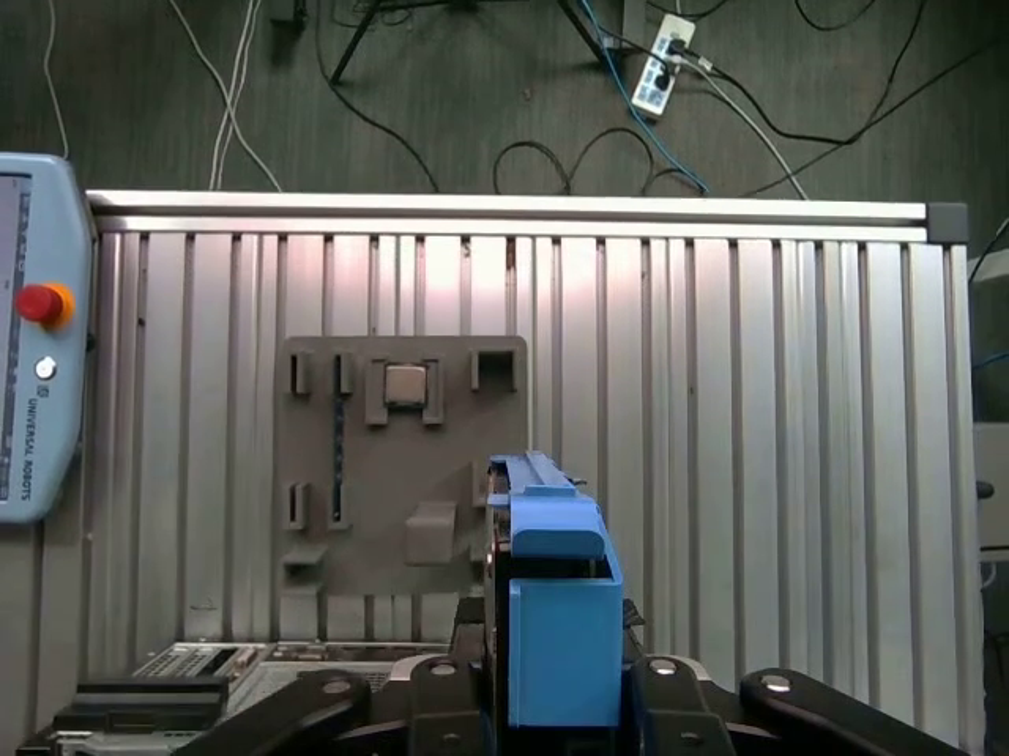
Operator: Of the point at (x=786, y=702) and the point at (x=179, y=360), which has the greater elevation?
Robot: the point at (x=786, y=702)
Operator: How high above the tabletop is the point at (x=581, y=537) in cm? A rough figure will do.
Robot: approximately 43 cm
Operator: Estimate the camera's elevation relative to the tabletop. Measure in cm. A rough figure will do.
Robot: approximately 55 cm
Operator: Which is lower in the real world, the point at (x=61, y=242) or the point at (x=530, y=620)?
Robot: the point at (x=61, y=242)
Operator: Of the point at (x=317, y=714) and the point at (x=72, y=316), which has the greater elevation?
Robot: the point at (x=317, y=714)
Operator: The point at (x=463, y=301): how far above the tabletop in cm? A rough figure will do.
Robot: approximately 0 cm
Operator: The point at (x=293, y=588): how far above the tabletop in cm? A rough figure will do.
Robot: approximately 3 cm
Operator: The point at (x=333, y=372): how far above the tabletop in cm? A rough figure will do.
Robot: approximately 3 cm
